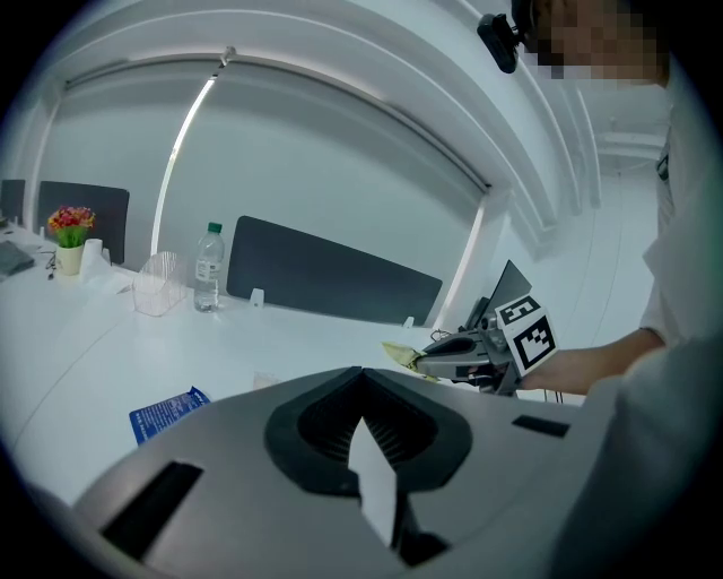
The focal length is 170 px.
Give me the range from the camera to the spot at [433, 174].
Approximately 32.9 inches.
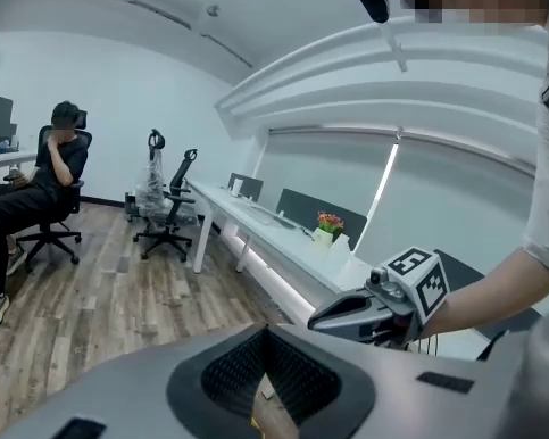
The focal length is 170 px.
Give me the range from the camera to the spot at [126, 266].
Approximately 44.1 inches.
